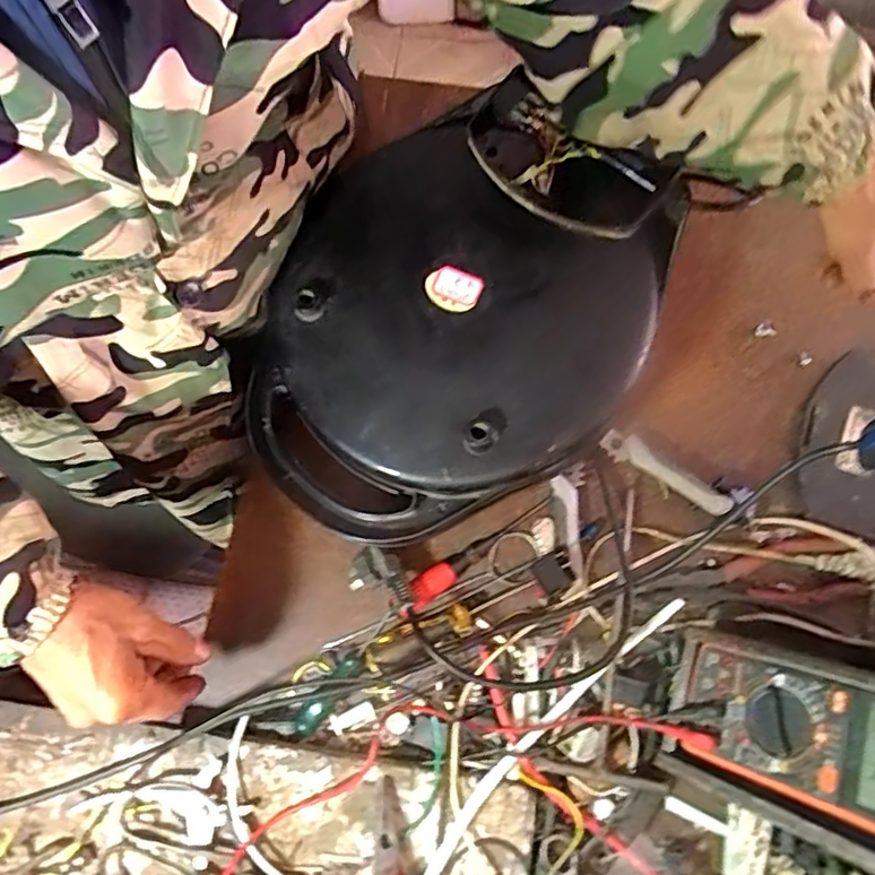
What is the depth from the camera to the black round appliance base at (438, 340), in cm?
52.8
